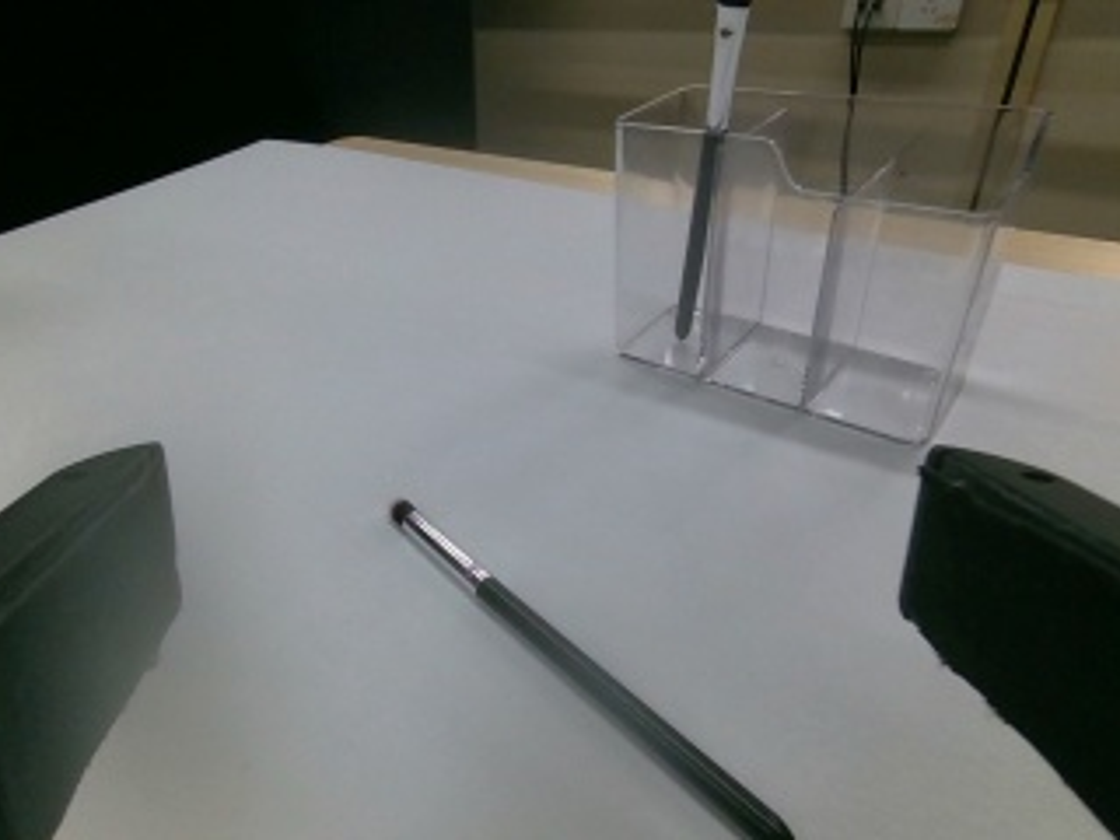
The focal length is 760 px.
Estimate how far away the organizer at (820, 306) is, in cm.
25.6
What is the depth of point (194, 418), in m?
0.326
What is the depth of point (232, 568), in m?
0.250
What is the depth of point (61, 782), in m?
0.066
